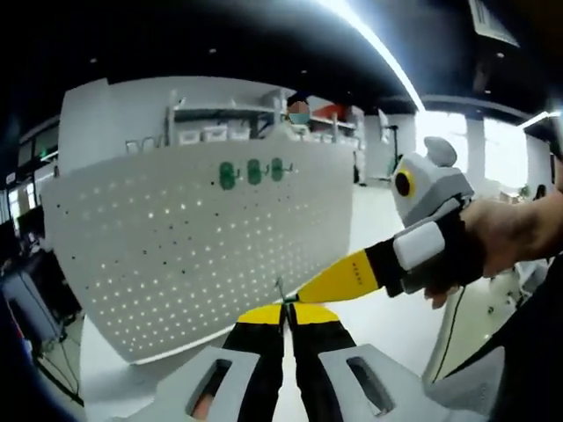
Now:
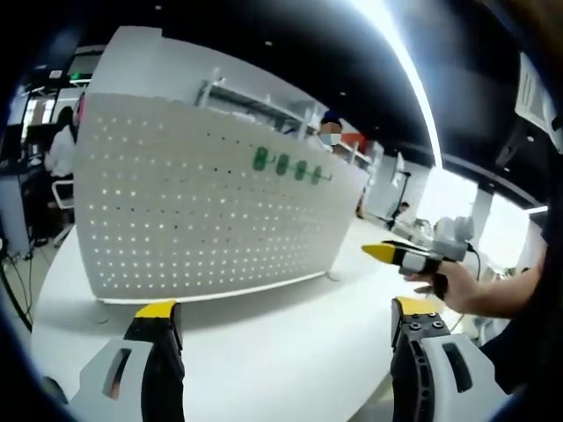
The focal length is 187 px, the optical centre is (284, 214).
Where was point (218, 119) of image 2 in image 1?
[165, 154]
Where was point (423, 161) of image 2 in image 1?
[405, 109]
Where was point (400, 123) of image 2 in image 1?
[369, 80]
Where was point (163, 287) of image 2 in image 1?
[183, 334]
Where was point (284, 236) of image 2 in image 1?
[286, 241]
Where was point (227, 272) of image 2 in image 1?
[240, 298]
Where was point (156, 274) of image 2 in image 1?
[172, 325]
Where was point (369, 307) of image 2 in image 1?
hidden
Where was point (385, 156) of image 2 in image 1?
[367, 116]
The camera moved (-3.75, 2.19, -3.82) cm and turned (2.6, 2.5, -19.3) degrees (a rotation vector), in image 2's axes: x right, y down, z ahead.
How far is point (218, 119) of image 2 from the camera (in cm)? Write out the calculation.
Same point in image 1: (165, 154)
Lens distortion: too large to triangulate
Depth ≈ 24.8 cm
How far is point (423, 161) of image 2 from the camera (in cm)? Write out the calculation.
Same point in image 1: (405, 109)
Lens distortion: too large to triangulate
Depth ≈ 407.2 cm
